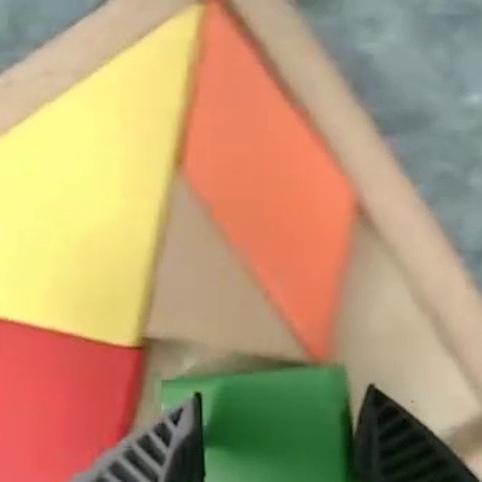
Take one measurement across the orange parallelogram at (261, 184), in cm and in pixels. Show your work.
Physical size ≈ 2.7 cm
Edge pixels: (213, 218), (322, 142)
Apparent size = √((322 − 213)² + (218 − 142)²) = 133 px
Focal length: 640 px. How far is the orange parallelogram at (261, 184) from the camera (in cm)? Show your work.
Distance = focal length × physical size / apparent size = 640 × 2.7 / 133 = 13.0 cm
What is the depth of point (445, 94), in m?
0.13
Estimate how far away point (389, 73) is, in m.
0.14
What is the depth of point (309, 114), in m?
0.13
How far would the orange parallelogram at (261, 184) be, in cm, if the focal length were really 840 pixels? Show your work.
Distance = focal length × physical size / apparent size = 840 × 2.7 / 133 = 17.1 cm
